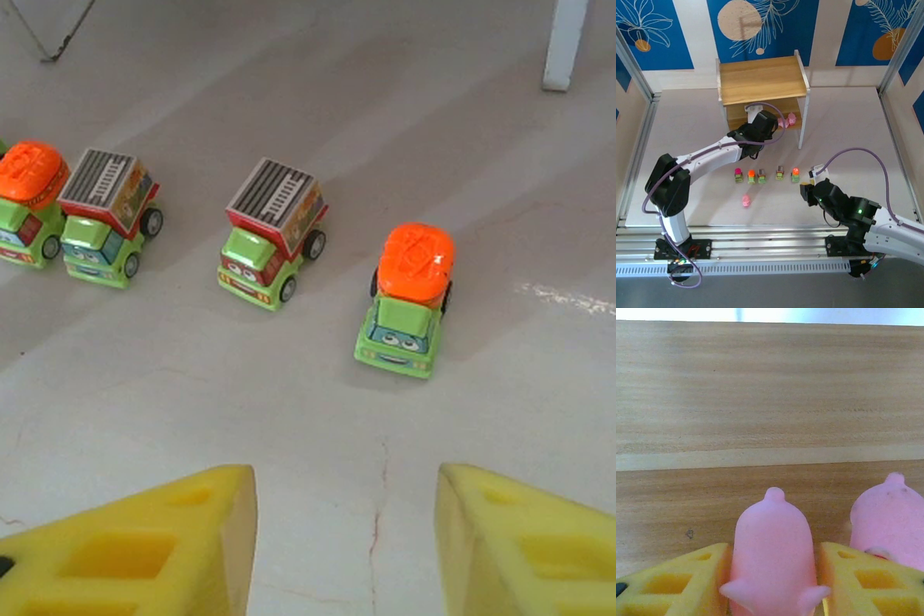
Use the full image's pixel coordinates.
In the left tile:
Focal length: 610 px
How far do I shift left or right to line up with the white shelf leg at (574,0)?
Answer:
Right by 9.0 centimeters.
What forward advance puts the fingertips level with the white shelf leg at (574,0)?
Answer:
19.5 centimeters.
